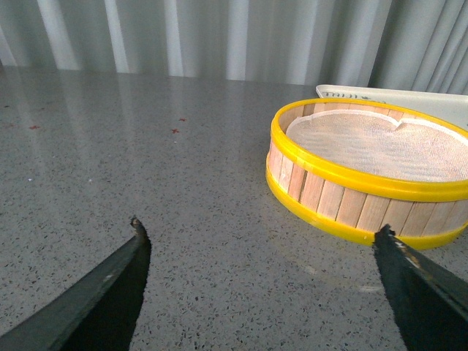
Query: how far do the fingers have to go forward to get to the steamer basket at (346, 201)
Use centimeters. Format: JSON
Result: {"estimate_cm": 12.5}
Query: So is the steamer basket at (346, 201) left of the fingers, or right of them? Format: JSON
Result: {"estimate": "right"}
